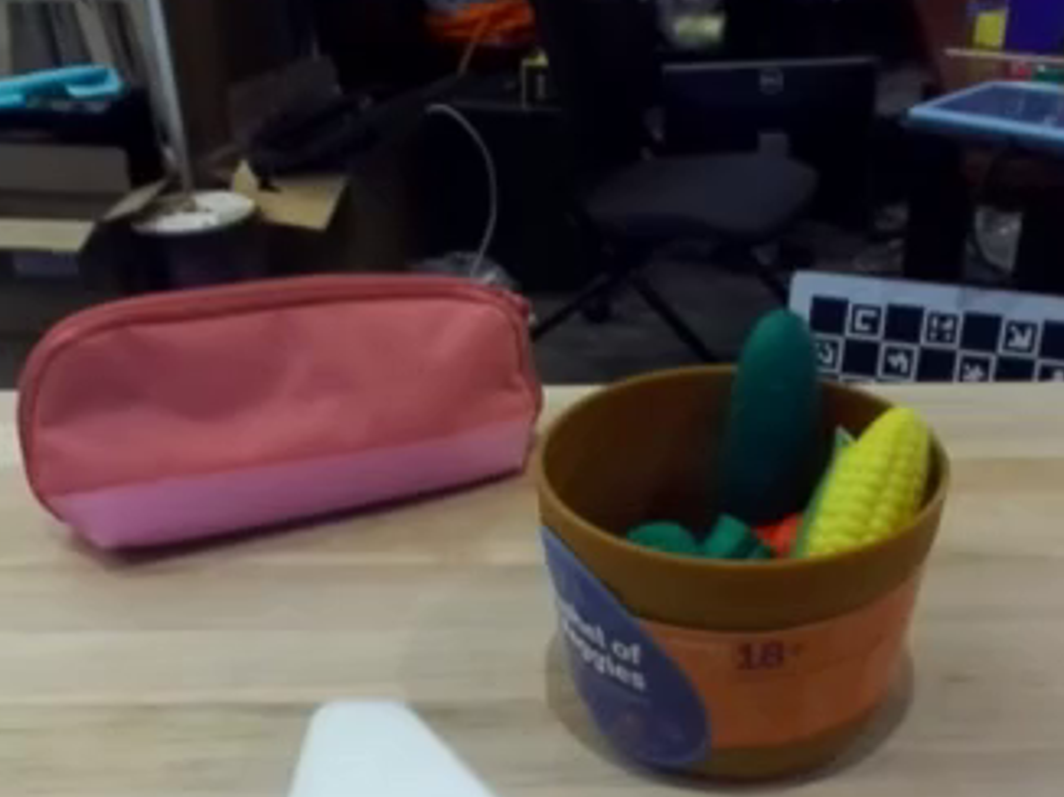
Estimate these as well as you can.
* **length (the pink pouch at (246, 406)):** 23.5 cm
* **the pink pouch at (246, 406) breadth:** 11.0 cm
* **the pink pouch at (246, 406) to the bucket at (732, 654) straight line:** 28.4 cm
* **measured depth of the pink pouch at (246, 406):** 54.6 cm
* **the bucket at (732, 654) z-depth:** 37.9 cm
